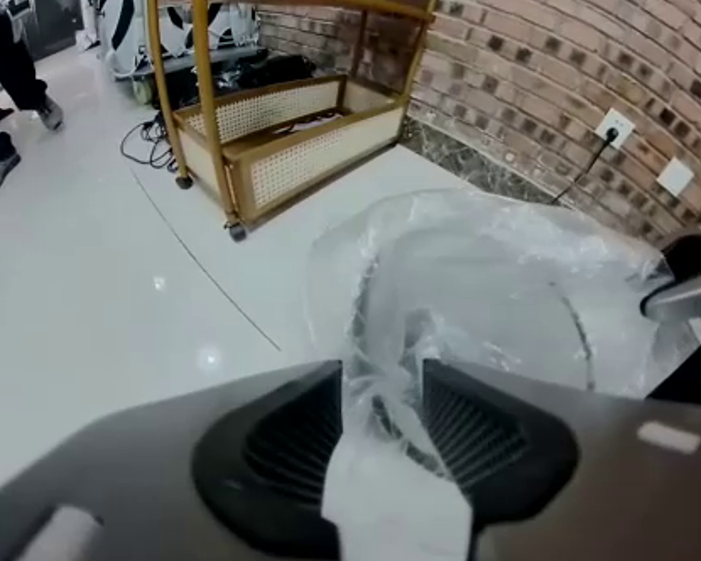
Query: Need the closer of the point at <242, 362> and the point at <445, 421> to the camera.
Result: point at <445, 421>
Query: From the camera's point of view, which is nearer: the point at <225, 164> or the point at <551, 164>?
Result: point at <225, 164>
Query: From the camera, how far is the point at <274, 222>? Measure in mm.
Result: 572
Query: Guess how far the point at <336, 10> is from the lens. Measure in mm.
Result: 635
